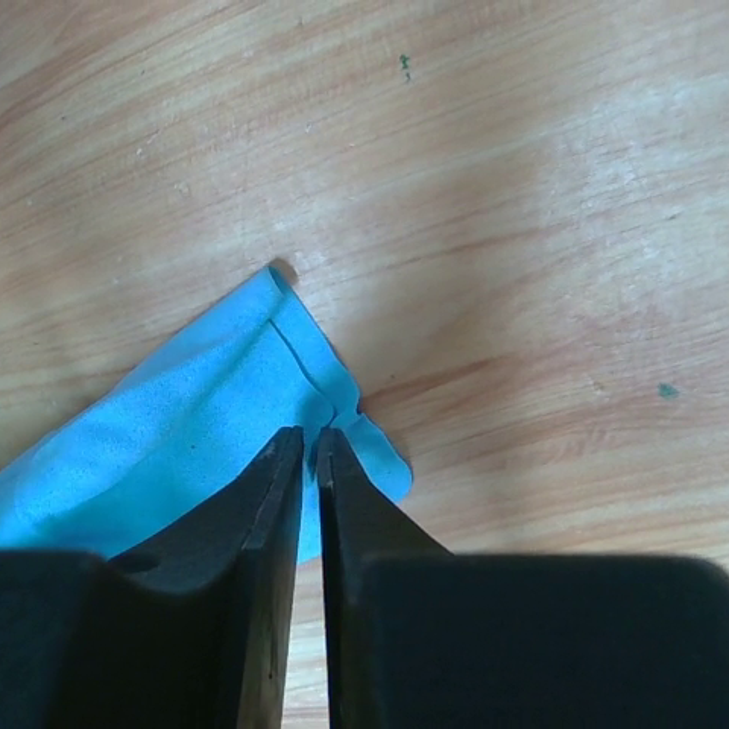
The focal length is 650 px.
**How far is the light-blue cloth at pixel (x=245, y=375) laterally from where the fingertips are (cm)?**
1.4 cm to the left

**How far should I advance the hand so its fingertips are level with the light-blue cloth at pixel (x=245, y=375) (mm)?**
~10 mm

